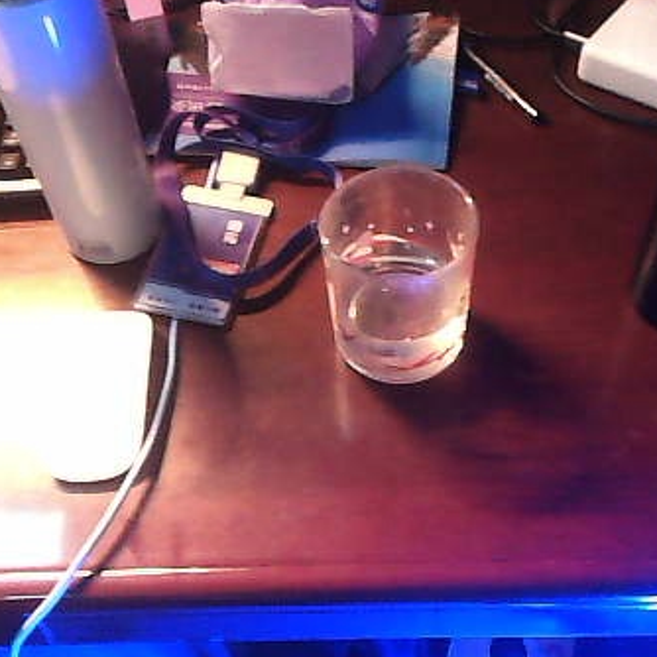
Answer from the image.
From the viewpoint of someone facing the lens, which side is the cup on when compared to the white power adapter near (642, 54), left or right? Right.
Reading the photo as a north-up map, which of the white power adapter or the cup would you reach first when walking in from its southern edge? The cup.
A bar sliding in from the right side of the image would reach which one last, the cup or the white power adapter? The cup.
